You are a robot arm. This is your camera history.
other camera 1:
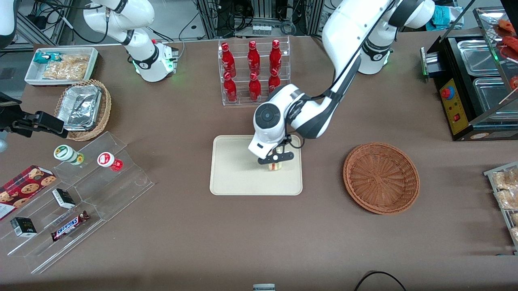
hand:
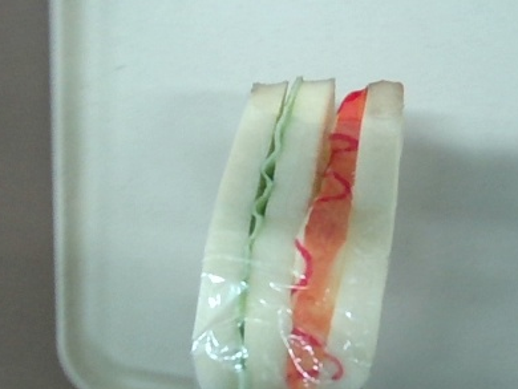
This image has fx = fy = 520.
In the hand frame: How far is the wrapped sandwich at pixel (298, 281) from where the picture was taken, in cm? 11.7 cm
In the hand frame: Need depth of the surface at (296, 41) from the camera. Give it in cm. 21.5 cm
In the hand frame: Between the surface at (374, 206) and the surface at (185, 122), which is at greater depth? the surface at (185, 122)
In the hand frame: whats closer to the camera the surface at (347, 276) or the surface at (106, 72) the surface at (347, 276)
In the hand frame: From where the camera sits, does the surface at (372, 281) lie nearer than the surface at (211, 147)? yes
